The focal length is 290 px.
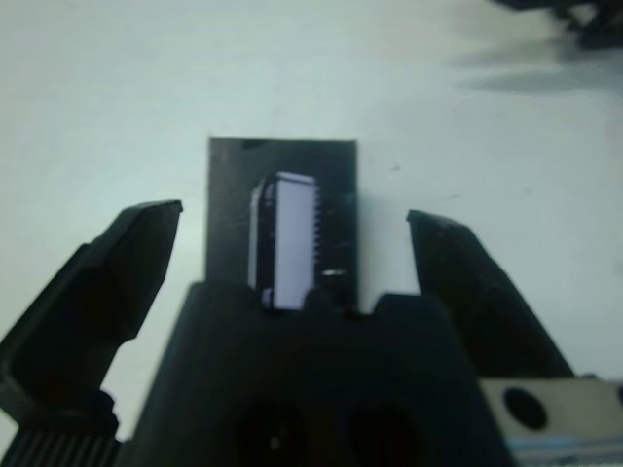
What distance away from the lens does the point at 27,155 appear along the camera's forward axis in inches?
6.63

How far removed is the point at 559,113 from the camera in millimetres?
168

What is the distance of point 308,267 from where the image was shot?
108mm

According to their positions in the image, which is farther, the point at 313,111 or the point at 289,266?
the point at 313,111

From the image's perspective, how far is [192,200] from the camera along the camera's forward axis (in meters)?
0.16

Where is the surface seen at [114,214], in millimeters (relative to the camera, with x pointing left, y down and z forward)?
(100, -12, 158)

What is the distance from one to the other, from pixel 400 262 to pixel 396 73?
116 mm

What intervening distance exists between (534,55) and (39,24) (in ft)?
1.11

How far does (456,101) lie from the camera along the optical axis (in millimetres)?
170

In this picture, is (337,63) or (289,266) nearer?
(289,266)

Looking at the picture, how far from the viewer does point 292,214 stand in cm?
11.0

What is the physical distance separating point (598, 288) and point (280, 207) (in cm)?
16.9

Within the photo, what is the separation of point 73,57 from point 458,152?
0.25 meters

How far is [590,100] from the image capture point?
0.17 metres

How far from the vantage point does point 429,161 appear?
161mm

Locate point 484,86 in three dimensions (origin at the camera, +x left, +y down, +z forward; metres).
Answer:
(-0.114, -0.091, 0.173)

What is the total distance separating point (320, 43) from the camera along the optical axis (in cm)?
18.1

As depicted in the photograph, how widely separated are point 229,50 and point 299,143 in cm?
11.6

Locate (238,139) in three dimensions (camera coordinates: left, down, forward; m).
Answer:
(0.023, -0.038, 0.112)
